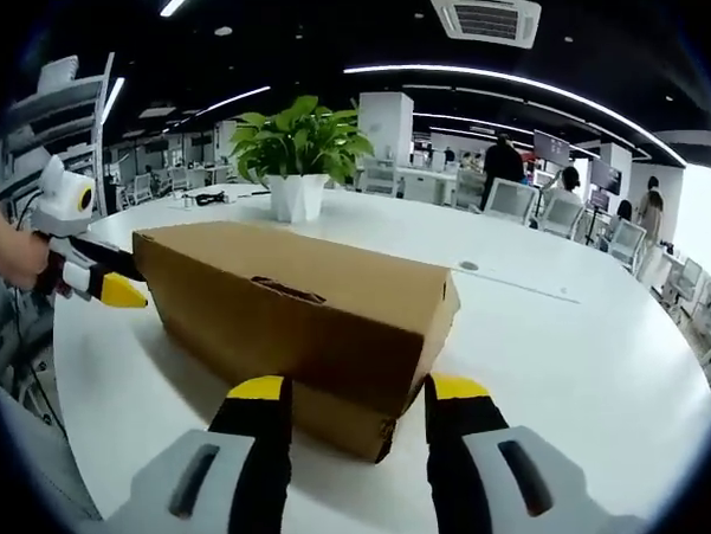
The camera is separated from point (377, 101) by 183.4 in.
Measured from the camera, point (506, 289) is 14.6 in away.
The additional distance from the camera to point (377, 200), beyond point (198, 272), is 32.9 in.
The distance separating point (217, 127) and point (377, 101) is roughly 173.7 in.
